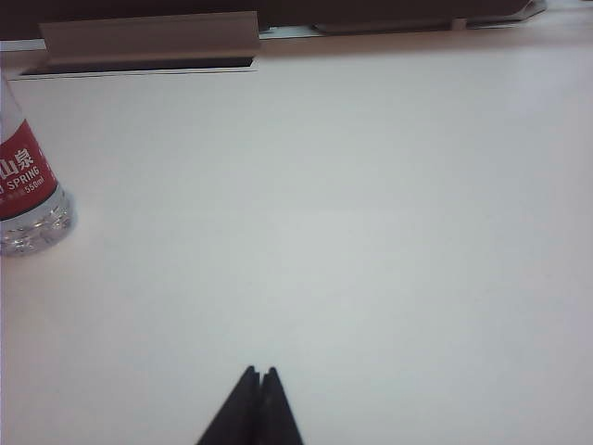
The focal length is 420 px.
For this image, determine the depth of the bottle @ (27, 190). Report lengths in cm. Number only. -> 28.8
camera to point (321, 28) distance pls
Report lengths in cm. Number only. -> 73.3
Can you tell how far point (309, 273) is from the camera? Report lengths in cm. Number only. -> 28.6
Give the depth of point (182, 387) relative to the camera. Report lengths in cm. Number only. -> 22.5
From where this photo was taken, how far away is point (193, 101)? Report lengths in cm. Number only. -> 52.5
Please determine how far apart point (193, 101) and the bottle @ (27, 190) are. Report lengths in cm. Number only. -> 27.4
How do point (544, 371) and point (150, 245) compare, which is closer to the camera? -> point (544, 371)
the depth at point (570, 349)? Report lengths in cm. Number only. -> 23.0
